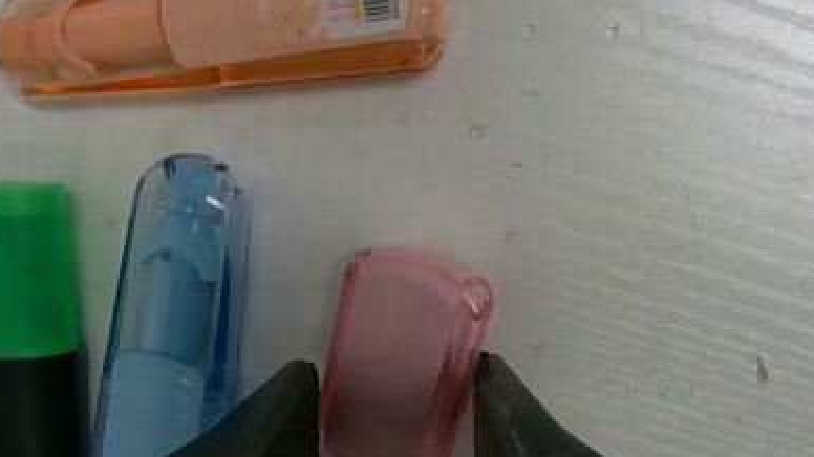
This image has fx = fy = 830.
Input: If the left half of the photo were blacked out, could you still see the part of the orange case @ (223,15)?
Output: no
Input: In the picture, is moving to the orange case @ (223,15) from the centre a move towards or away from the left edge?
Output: towards
